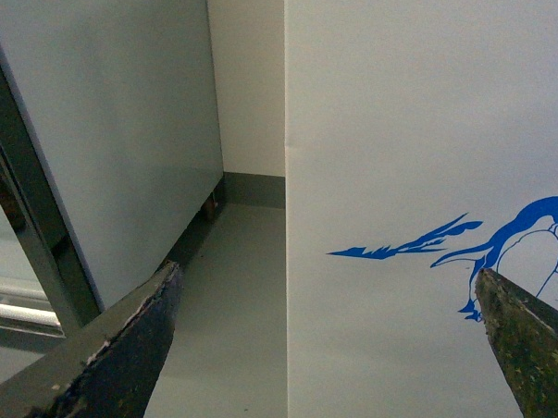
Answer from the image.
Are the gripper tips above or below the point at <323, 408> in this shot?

above

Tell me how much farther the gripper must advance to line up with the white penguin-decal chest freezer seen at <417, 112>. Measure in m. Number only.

0.160

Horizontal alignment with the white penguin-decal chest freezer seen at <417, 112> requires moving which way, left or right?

right

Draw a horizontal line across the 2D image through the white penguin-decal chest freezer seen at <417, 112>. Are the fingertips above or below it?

below

